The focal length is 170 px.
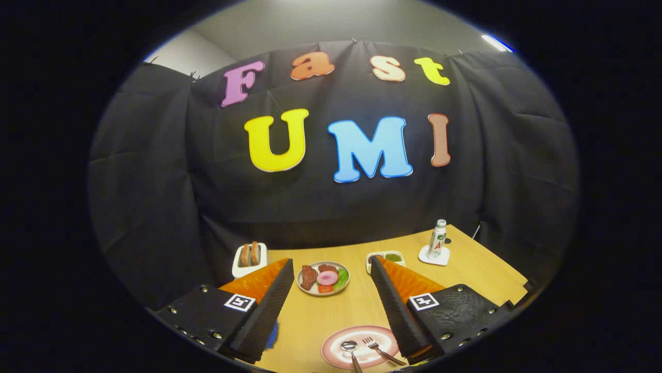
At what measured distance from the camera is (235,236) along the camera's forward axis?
73.0 cm

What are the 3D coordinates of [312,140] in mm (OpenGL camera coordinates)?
(-96, 221, -647)

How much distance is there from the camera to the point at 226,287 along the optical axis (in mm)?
73

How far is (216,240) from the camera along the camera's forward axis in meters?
0.691

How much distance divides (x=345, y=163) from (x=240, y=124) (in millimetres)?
510

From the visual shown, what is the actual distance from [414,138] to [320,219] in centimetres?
61.2

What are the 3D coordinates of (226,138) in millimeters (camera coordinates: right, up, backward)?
(-497, 258, -603)

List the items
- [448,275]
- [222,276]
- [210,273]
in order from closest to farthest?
1. [448,275]
2. [210,273]
3. [222,276]

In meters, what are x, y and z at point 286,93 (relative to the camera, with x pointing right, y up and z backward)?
(-0.211, 0.463, -0.577)

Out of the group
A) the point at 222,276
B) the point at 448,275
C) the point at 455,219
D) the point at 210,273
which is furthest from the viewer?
the point at 455,219

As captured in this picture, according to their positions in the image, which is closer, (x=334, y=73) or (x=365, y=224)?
(x=334, y=73)

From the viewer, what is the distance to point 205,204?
2.196 feet

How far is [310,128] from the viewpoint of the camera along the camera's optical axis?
0.632 m

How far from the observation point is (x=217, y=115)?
0.565 m

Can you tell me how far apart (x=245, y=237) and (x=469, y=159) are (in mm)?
1353

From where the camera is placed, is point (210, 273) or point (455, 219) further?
point (455, 219)

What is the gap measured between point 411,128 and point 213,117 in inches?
37.09

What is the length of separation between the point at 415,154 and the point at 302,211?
59.8 cm

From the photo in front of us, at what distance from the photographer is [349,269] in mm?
593

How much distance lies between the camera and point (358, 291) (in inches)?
18.02

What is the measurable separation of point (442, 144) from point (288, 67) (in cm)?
85.7

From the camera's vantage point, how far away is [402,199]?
755 millimetres
